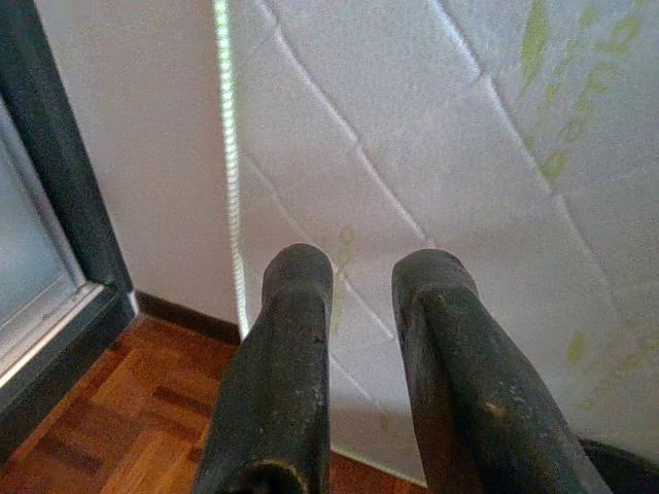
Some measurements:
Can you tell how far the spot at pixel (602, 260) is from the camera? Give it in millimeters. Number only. 307
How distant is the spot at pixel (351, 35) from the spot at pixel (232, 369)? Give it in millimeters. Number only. 255
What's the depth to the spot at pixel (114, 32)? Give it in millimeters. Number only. 470
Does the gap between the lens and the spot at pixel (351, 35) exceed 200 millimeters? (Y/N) Y.
